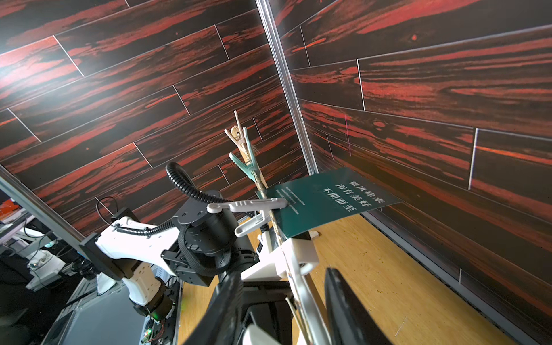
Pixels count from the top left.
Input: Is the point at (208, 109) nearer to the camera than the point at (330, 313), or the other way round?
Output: Closer: the point at (330, 313)
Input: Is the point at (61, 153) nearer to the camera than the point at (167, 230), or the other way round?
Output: Closer: the point at (167, 230)
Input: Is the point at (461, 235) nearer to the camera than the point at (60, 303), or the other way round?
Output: Closer: the point at (461, 235)
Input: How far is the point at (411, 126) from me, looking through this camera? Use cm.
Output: The depth is 38.3 centimeters.
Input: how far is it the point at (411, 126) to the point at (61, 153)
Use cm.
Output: Looks like 108.3 centimeters.
